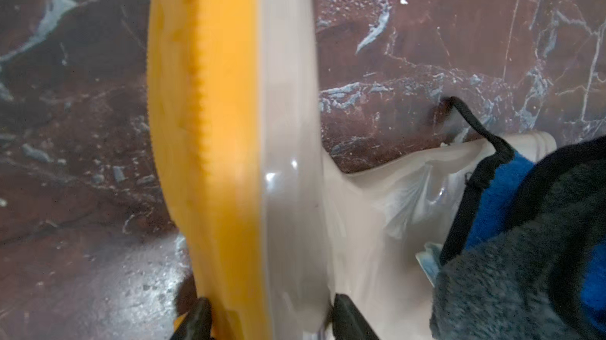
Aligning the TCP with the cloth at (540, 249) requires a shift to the right.
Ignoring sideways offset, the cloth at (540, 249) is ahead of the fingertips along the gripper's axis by 0.9 cm.
